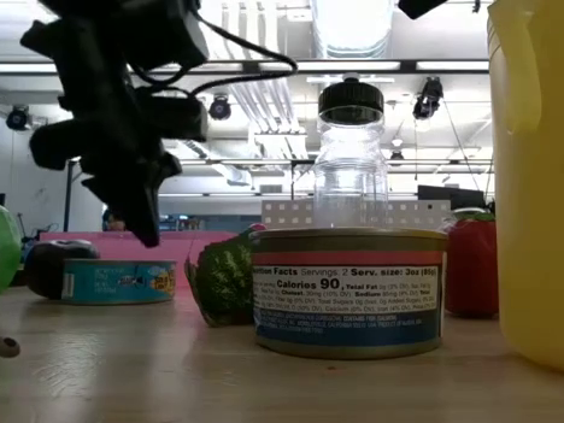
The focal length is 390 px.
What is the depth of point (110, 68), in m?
0.344
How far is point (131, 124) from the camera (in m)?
0.338
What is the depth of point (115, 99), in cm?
34.1
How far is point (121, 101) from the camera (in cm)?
34.5
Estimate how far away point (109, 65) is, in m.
0.344
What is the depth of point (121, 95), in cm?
34.6
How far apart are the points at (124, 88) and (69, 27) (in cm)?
6.6
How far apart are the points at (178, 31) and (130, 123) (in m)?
0.088
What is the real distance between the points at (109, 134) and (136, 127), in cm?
6.8
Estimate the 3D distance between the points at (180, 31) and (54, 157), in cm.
14.6
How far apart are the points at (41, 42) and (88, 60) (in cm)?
5.7
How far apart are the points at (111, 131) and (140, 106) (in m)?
0.078
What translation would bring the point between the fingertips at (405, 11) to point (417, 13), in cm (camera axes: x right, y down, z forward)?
1.2, 0.0, 0.3
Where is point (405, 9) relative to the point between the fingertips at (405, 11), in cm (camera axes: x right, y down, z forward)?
-0.2, 0.4, -1.2
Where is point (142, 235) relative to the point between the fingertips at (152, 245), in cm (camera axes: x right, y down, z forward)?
-0.5, -0.9, -0.9
